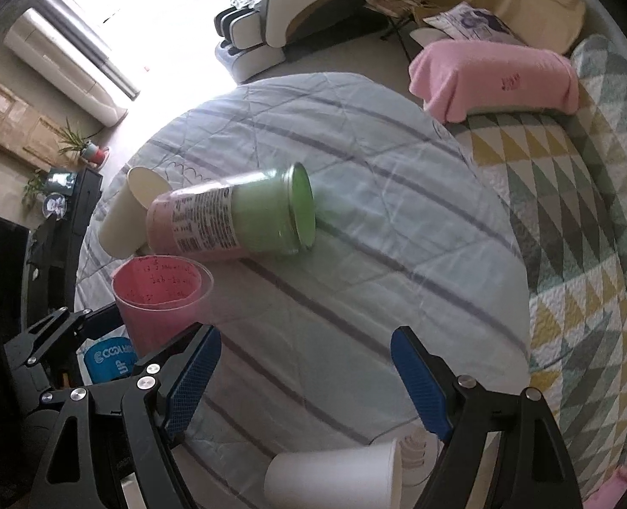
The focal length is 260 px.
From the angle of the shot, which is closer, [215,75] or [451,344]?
[451,344]

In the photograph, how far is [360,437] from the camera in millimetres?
161

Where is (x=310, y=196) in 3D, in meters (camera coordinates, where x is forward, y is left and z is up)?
(0.201, 0.003, 0.046)

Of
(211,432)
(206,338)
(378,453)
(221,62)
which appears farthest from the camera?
(221,62)

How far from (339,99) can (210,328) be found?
0.255 m

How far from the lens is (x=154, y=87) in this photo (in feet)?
5.503

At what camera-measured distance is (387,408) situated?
16.4 cm

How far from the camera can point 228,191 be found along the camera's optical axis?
0.555 feet

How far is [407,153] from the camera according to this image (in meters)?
0.214

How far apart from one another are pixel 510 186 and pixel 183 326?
0.704m

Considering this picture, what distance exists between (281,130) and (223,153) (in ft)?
0.224

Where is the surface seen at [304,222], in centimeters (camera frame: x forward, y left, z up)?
(18.4, 0.6, 2.2)

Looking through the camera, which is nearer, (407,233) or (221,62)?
(407,233)

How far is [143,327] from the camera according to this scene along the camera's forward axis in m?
0.127

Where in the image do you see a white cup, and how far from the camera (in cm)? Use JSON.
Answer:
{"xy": [335, 481], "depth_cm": 11.2}

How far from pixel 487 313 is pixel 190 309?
206mm

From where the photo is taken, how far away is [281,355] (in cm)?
19.3

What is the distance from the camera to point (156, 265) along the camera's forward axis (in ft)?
0.523
